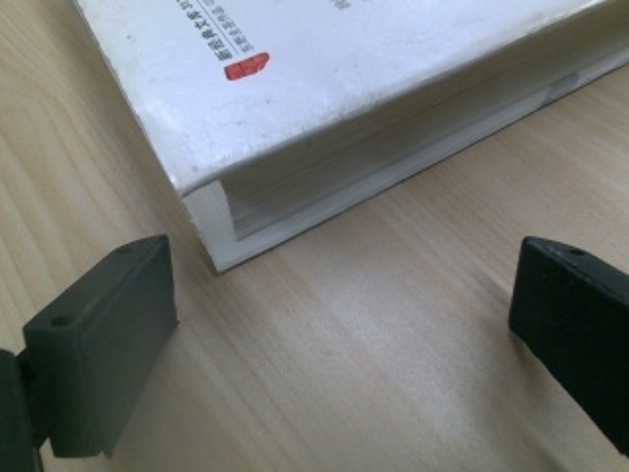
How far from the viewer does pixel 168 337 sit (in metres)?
0.10

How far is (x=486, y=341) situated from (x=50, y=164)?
5.09 inches

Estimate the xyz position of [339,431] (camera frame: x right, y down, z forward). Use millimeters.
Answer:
(5, 42, 92)

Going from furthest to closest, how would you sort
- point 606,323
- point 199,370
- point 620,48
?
point 620,48 > point 199,370 > point 606,323

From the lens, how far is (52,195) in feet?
0.39

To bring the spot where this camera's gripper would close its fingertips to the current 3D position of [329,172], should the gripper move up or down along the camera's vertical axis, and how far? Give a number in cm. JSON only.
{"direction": "up", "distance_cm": 2.2}

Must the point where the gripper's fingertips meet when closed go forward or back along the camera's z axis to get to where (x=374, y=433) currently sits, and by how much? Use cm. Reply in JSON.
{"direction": "back", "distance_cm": 2.1}

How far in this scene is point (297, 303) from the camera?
0.10 metres

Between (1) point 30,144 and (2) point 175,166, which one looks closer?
(2) point 175,166

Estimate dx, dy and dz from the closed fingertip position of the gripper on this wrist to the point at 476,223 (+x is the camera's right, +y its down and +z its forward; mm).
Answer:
(37, -10, 4)

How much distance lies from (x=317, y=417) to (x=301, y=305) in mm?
26

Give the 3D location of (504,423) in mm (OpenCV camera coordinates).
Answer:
(41, 41, 93)

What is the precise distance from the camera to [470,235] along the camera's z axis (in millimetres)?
115

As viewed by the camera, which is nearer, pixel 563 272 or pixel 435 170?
pixel 563 272

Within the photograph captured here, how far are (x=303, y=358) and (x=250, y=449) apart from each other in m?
0.02

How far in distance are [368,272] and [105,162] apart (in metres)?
0.08

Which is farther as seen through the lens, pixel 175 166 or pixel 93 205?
pixel 93 205

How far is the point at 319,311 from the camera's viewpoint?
104mm

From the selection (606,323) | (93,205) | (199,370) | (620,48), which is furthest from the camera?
(620,48)

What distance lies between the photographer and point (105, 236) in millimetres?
113

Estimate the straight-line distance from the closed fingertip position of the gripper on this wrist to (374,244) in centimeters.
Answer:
1.0

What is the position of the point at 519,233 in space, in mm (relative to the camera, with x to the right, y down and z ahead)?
(55, -1, 116)

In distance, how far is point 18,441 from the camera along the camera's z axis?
0.151ft

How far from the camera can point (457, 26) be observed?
0.09 meters

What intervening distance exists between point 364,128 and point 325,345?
0.05 m

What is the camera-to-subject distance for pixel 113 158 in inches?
4.94

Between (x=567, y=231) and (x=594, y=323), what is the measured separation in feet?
0.18
